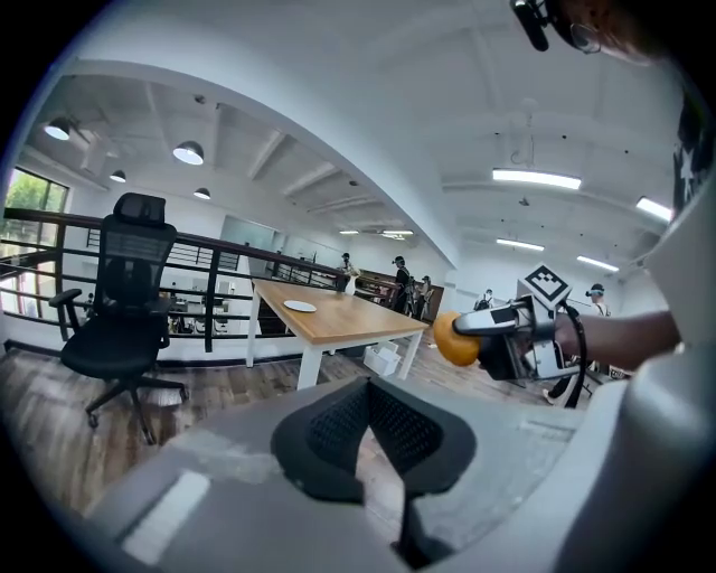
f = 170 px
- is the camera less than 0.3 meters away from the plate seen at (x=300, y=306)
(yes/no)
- No.
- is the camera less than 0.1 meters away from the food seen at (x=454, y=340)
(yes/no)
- No.
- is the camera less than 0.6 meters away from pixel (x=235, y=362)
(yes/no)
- No.
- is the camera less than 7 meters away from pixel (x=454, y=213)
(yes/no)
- Yes.
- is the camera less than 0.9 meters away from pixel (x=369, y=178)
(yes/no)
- No.
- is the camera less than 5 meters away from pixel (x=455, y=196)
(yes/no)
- Yes.
